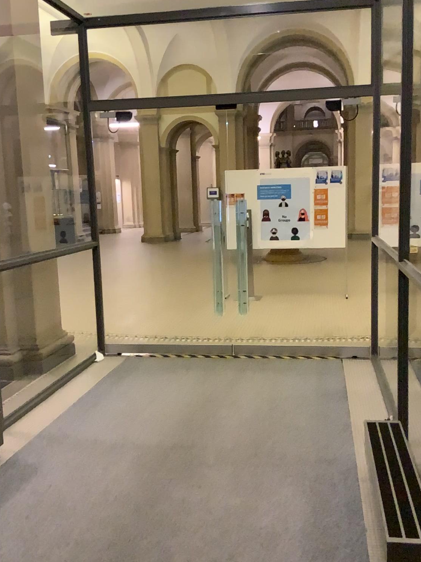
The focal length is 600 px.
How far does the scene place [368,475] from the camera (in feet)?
9.13

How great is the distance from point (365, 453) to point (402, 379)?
1.34 feet

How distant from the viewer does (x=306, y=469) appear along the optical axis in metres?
3.40

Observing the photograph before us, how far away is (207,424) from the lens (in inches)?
163

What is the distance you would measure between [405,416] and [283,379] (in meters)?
2.10

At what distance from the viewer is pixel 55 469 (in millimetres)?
3527

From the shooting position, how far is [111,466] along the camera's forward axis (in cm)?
354

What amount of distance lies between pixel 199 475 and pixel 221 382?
1586mm

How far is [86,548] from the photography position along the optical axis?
2737mm

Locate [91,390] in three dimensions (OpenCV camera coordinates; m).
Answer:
(-0.95, 0.88, 4.85)

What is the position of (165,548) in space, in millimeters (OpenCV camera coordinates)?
(-202, 1200, 2710)

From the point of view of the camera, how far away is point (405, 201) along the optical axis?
140 inches

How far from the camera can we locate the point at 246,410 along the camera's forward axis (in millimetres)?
4359

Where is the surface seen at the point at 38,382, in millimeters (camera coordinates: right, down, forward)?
(-1409, 829, 4964)

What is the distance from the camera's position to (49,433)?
4.04 metres
